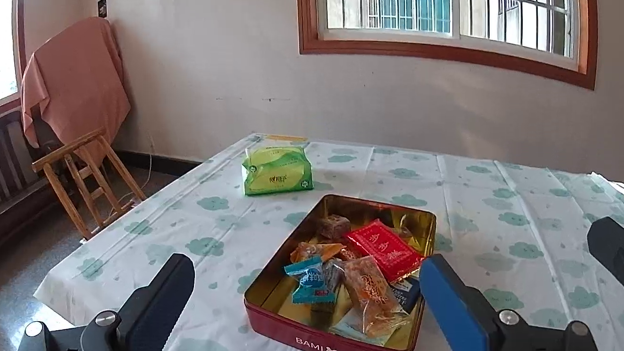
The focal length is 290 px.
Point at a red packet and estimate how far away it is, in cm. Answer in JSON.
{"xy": [397, 260], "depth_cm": 33.7}
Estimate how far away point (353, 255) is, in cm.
36.5
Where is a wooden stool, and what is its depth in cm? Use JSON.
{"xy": [97, 136], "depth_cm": 101.9}
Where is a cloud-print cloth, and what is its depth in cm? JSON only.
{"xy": [512, 226], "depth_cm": 42.0}
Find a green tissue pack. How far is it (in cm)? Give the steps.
Position in the image: (270, 168)
Endpoints: (242, 170), (310, 163)
Apparent span = sqrt((310 - 242)^2 + (170 - 163)^2) = 68 px
Physical span ≈ 13.1 cm
Distance from the camera = focal length * physical span / apparent span = 290 * 13.1 / 68 = 55.9 cm
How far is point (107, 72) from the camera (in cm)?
176.5
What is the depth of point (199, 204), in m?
0.54
